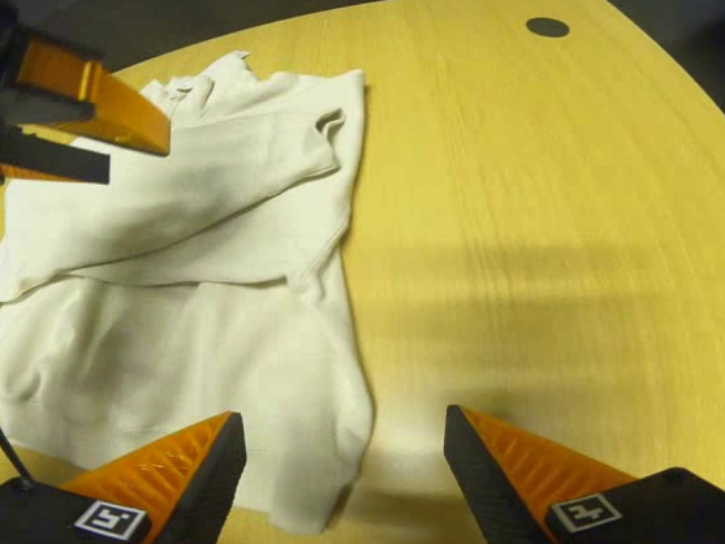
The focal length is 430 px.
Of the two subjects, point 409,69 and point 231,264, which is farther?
point 409,69

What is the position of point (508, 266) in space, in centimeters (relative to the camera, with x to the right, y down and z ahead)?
(9.9, -0.3, 27.3)

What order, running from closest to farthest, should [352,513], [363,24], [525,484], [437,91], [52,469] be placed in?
1. [525,484]
2. [352,513]
3. [52,469]
4. [437,91]
5. [363,24]

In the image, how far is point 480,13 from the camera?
1.444ft

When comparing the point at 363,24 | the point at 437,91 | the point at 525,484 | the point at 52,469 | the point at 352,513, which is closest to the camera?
the point at 525,484

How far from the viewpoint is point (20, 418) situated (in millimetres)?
271

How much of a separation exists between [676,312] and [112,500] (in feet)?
1.026

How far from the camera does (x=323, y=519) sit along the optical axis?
0.692ft

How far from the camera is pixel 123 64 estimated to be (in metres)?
0.571

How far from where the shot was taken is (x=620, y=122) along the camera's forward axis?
0.308 m

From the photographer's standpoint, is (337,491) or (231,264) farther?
(231,264)

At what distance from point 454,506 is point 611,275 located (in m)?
0.195

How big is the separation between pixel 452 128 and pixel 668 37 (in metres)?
0.550

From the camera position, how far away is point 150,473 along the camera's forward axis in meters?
0.097

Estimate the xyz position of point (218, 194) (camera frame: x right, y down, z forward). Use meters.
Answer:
(-0.127, -0.075, 0.345)

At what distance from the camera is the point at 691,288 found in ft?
0.751

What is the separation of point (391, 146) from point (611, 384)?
0.907 feet

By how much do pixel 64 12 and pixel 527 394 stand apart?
83.9 cm

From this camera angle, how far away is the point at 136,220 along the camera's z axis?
34.0cm

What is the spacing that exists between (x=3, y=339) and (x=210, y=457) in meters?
0.371

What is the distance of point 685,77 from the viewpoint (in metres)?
0.315

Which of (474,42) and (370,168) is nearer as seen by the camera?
(370,168)

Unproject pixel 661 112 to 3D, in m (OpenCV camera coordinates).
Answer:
(0.295, -0.163, 0.301)
